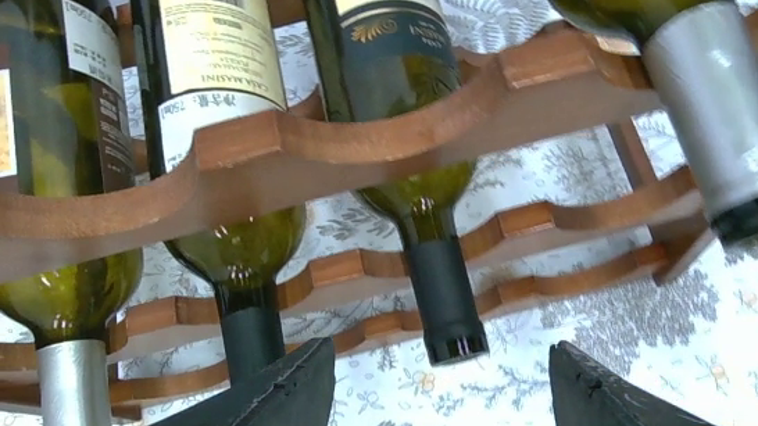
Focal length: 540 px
**Question:** Quick check: is the scalloped rail at (264, 163) to the right of the end effector? Return JSON.
**Answer:** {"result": false}

**Question:** Is the straight-line distance from the robot's fingertips to the wine bottle at (208, 63) more than 10 cm? Return JSON.
**Answer:** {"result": true}

**Question:** To drag the wine bottle at (208, 63) across to the scalloped rail at (264, 163), does it go up or down in the image? Return JSON.
**Answer:** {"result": "down"}

**Question:** From the camera's point of view, does the wine bottle at (208, 63) need to move closer or farther to get to the scalloped rail at (264, 163)? Return JSON.
**Answer:** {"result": "closer"}

